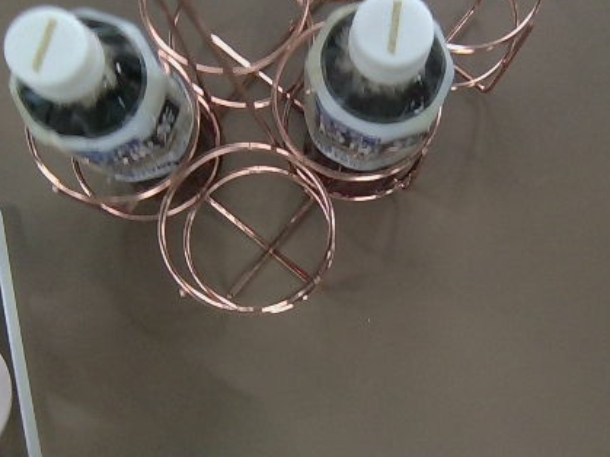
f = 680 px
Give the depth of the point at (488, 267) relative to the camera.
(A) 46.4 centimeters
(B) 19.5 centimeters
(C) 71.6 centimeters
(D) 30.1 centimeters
A
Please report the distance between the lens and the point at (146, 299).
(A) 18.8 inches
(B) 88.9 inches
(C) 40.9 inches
A
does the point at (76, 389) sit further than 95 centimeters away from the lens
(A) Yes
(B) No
B
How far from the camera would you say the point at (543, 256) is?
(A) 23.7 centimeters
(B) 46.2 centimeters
B
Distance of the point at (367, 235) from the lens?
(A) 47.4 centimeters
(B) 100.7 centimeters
A
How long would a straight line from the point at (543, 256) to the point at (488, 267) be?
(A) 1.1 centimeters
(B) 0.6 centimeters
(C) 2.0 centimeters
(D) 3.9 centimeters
D
